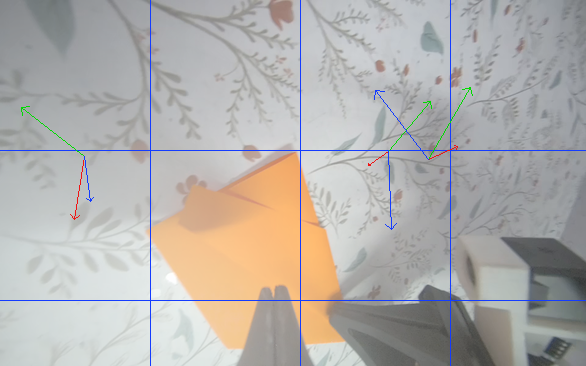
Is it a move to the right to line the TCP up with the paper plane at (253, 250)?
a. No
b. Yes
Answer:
a.
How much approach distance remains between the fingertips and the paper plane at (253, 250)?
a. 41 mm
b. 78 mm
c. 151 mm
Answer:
a.
